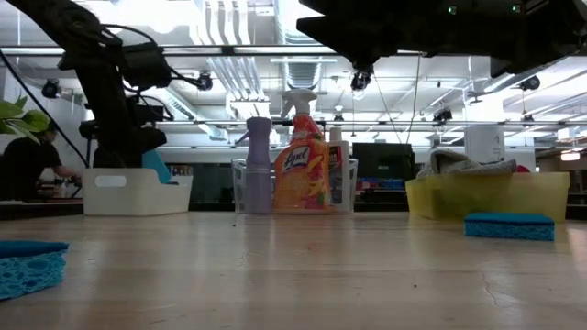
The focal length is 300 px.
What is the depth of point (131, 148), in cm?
45.4
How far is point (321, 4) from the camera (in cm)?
25.3
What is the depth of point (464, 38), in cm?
27.8
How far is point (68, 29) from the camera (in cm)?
43.3
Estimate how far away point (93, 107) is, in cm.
47.1
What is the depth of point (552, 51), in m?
0.29
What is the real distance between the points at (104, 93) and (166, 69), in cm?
10.5
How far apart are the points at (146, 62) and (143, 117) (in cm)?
9.4
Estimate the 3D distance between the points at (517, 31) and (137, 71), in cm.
50.4
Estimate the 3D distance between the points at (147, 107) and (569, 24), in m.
0.57
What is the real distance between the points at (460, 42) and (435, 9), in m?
0.04
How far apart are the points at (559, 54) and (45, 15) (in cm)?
63.0
